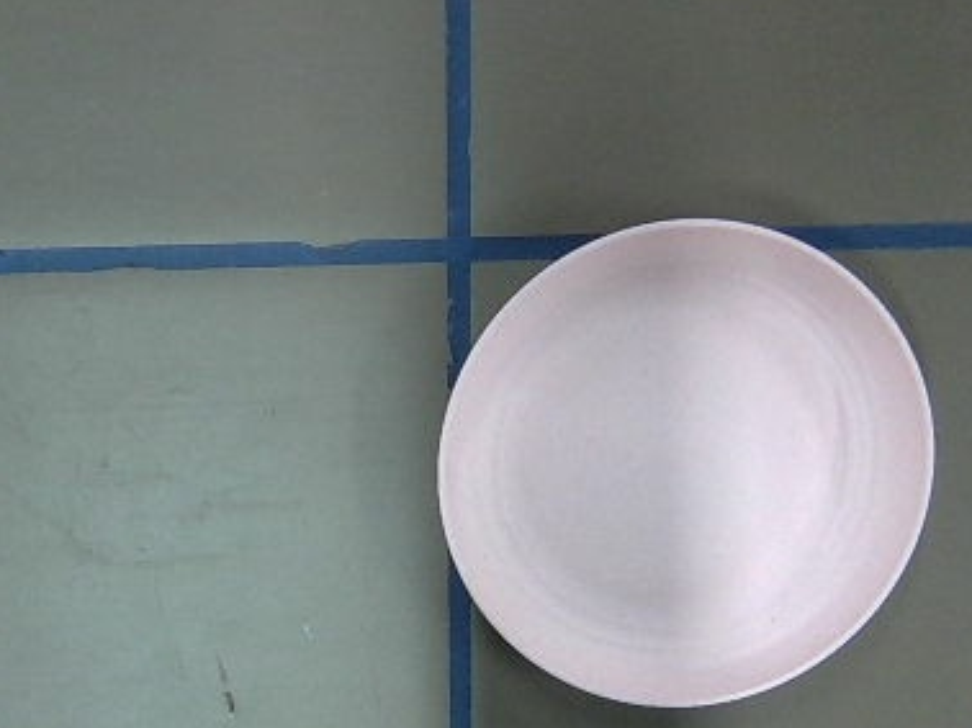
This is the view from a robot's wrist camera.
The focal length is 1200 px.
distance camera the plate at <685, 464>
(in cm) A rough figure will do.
Looking through the camera, the plate at <685, 464> is about 50 cm away.
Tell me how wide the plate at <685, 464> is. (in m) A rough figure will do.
The real width of the plate at <685, 464> is roughly 0.20 m.
